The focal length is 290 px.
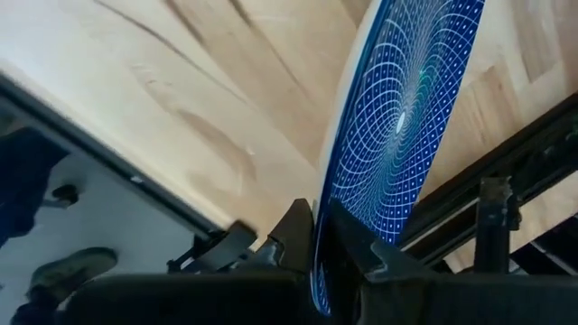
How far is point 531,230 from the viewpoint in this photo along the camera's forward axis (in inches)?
12.98

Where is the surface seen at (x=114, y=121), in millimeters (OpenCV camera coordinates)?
(-116, -27, 195)

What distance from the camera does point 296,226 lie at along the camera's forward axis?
7.8cm

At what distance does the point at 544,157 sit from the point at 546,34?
0.110m

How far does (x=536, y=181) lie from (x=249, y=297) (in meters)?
0.345

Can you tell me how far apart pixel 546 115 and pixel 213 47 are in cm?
30.0

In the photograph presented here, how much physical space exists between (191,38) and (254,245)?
0.181 meters

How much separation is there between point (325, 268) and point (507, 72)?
25.2cm

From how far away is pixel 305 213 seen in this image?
8.8 cm

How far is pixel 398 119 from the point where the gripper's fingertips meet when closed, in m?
0.069

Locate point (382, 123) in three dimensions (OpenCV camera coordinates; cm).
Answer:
(4.2, -1.7, 13.1)

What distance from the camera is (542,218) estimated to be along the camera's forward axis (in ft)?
1.057

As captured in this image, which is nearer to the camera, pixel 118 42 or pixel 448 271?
pixel 118 42

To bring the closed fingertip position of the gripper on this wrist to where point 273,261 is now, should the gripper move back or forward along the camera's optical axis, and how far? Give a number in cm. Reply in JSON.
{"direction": "back", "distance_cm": 4.9}

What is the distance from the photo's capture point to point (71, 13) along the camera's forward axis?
163mm

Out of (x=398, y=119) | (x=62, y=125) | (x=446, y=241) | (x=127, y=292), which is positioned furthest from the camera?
(x=446, y=241)

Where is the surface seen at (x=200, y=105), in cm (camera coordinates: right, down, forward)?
(-6.0, -3.9, 20.1)

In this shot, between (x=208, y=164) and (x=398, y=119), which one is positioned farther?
(x=208, y=164)

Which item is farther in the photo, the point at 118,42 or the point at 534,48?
the point at 534,48

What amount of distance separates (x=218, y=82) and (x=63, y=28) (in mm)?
90

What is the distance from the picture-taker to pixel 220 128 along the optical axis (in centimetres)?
21.2

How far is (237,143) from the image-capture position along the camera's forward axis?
22.0 cm

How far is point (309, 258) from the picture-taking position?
0.063 m

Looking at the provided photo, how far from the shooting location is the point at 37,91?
177 mm

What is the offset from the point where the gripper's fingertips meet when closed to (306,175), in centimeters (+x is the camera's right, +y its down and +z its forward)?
(0.6, -0.7, 13.8)

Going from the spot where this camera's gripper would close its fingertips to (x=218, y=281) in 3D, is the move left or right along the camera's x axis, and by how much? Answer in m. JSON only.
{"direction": "left", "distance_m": 0.019}

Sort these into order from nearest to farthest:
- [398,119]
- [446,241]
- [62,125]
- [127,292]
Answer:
[127,292] < [398,119] < [62,125] < [446,241]
